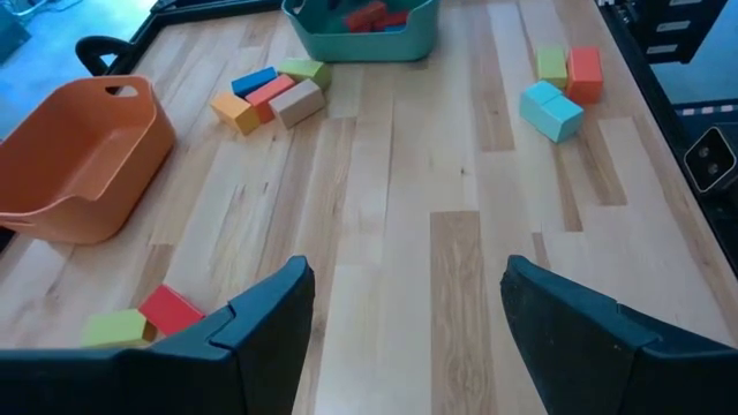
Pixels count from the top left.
Query: What does the orange cube located at (582, 90) measure across? Measure in millimeters. No need to be exact. Reply in plain English.
Result: The physical width of the orange cube located at (582, 90) comes out to 34 millimeters.
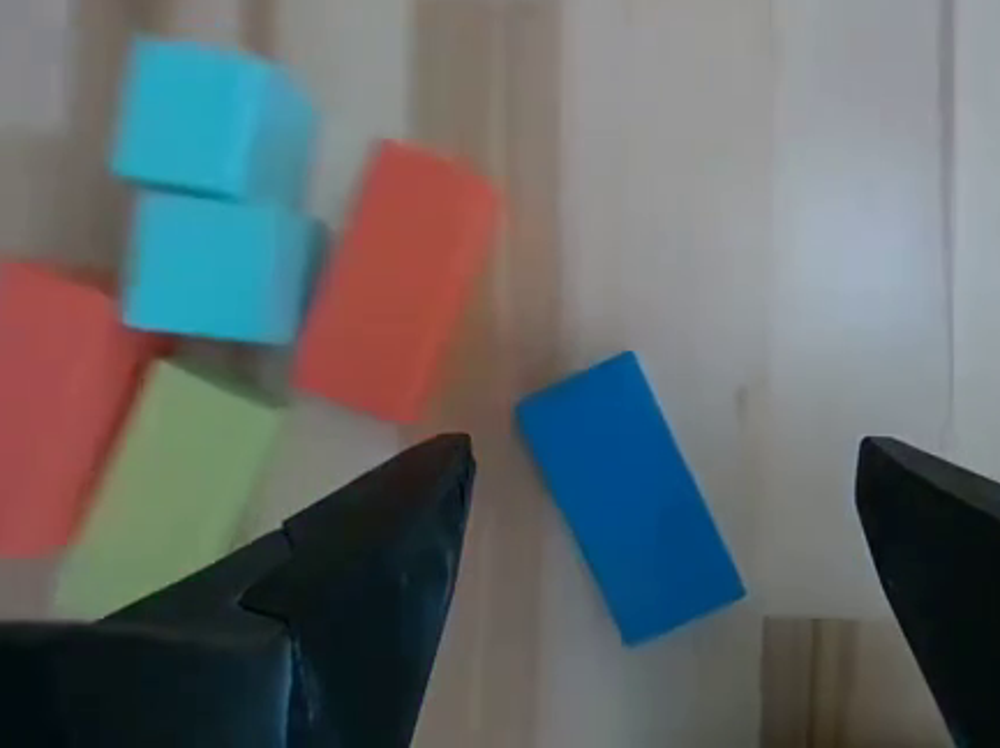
Query: What does the blue bar block located at (592, 423) measure across? Measure in millimeters. No need to be exact. Reply in plain English.
Result: The physical width of the blue bar block located at (592, 423) comes out to 29 millimeters.
